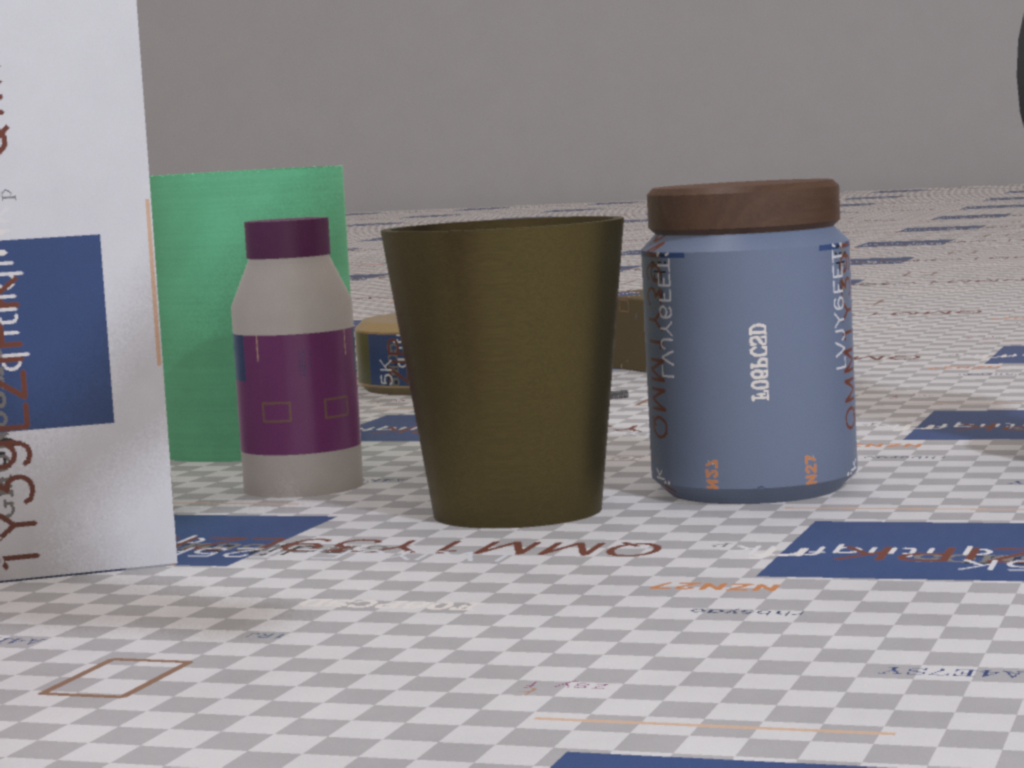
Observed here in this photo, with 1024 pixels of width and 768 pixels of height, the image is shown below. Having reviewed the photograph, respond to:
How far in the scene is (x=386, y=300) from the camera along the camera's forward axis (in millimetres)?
1665

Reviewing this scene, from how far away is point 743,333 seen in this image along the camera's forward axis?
671 millimetres

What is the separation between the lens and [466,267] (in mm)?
645

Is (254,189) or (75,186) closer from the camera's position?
(75,186)

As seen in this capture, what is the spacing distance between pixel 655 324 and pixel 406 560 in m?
0.126

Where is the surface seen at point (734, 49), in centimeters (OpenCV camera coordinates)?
(38.2, -57.5, 365.6)

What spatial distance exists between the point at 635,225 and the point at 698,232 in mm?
2088

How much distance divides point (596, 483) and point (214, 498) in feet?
0.500

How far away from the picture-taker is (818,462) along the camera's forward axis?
0.680 metres

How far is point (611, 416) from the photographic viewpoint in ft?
2.994

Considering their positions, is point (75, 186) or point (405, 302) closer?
point (75, 186)

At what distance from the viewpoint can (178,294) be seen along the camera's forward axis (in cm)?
83.7

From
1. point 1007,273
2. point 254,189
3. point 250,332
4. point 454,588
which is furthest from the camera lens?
point 1007,273

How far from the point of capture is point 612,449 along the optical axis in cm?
81.7

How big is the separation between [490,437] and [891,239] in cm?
152.7

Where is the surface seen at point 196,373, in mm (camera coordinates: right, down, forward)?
(-124, -4, 838)

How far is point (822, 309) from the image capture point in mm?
677
